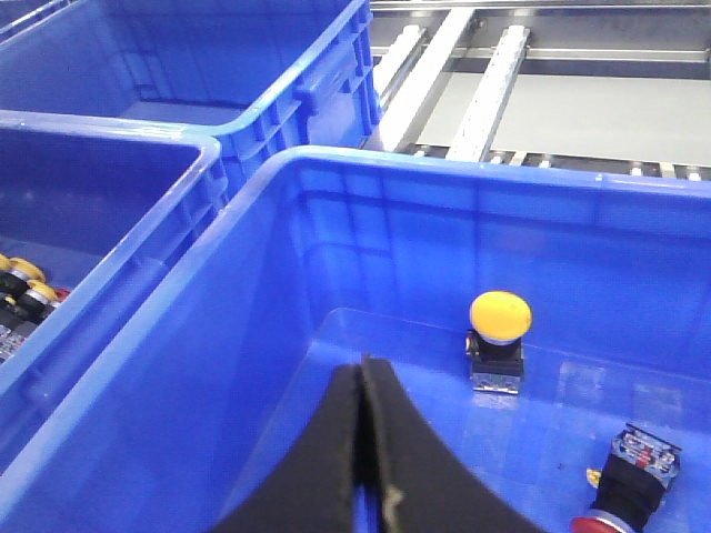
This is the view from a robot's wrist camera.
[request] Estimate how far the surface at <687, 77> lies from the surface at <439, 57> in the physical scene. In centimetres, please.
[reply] 35.3
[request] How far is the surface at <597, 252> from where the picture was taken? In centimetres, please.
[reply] 31.9
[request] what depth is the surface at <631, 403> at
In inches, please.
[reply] 14.0
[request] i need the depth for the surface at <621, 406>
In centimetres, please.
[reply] 35.6
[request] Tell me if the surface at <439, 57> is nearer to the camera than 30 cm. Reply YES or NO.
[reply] NO.
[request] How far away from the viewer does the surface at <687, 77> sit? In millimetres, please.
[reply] 773
